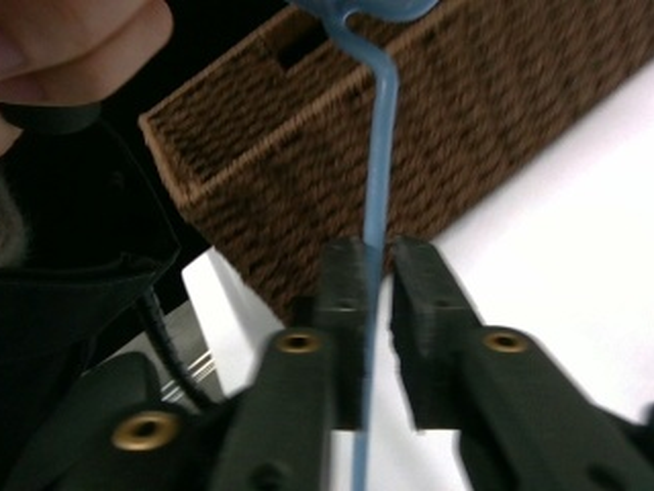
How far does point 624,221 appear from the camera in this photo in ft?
0.758

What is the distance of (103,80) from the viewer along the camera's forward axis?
0.327 ft

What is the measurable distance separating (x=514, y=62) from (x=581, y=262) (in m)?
0.121

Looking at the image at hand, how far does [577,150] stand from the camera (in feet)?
0.928

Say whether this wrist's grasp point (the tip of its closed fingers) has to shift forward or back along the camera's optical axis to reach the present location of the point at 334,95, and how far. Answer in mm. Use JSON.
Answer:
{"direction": "forward", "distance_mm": 109}

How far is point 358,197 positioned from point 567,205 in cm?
12.4

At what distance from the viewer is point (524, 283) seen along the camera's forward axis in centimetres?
23.6

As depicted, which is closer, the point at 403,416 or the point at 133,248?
the point at 133,248

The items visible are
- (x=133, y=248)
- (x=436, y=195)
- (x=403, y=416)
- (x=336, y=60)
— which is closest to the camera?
(x=133, y=248)

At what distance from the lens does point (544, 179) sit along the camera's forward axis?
28.0 cm

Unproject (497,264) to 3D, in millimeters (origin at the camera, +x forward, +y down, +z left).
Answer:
(254, 11, -99)

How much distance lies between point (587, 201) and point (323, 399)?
0.815 feet

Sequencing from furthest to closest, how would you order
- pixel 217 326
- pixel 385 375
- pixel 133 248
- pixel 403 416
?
pixel 217 326, pixel 385 375, pixel 403 416, pixel 133 248

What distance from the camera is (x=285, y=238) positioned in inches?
9.76

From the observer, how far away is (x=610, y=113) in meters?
0.290

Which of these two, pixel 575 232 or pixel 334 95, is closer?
pixel 334 95

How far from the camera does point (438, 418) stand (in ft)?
0.261

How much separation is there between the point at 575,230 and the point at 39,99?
24.9 cm

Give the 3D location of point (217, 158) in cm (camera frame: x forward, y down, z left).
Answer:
(46.5, -9.0, 11.3)

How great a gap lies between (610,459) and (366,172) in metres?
0.212

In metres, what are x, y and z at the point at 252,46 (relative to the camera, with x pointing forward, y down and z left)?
(0.432, -0.194, 0.072)

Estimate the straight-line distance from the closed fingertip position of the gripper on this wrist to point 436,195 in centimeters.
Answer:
17.1

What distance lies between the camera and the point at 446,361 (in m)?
0.078

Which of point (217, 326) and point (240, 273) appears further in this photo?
point (217, 326)

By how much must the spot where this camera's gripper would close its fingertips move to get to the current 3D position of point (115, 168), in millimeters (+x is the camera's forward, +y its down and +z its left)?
(22, -31, 75)

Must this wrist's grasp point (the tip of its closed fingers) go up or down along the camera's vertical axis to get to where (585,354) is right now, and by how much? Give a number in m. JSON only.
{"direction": "down", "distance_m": 0.041}

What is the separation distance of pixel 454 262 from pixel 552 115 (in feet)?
0.380
